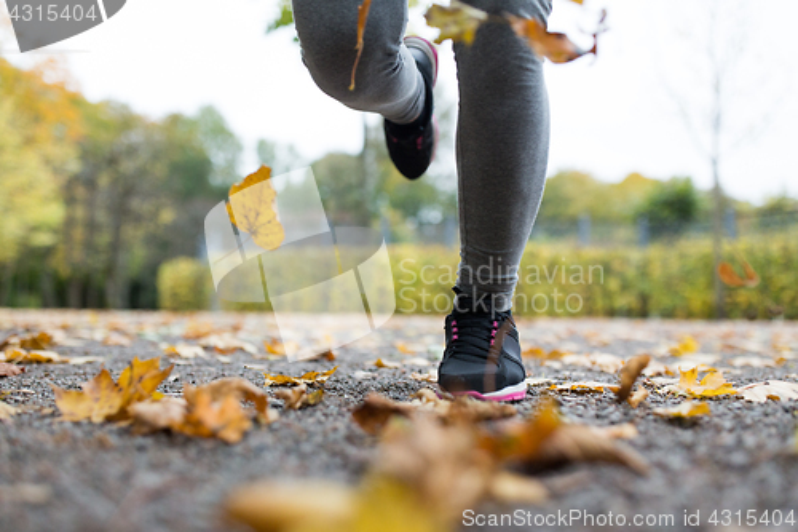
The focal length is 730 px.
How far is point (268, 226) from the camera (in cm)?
97.5
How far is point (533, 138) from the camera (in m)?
0.856
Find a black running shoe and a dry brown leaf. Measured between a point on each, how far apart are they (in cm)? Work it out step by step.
Black running shoe: pixel (425, 127), depth ≈ 104.6 cm
Dry brown leaf: pixel (110, 393), depth ≈ 79.0 cm
Gap across the image ≈ 48.5 cm
Depth gap = 104.6 - 79.0 = 25.6 cm
Total distance = sqrt(gap across the image^2 + depth gap^2) = sqrt(48.5^2 + 25.6^2) = 54.8 cm
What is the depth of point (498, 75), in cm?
84.3
